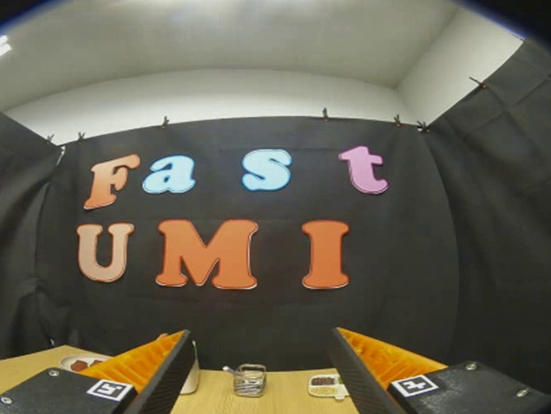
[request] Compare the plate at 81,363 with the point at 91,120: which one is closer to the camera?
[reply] plate at 81,363
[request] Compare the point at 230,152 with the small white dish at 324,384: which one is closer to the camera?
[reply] small white dish at 324,384
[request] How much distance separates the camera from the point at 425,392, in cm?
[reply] 6
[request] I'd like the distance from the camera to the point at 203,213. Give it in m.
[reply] 0.99
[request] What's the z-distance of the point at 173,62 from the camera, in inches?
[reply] 67
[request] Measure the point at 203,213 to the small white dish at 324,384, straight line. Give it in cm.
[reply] 81
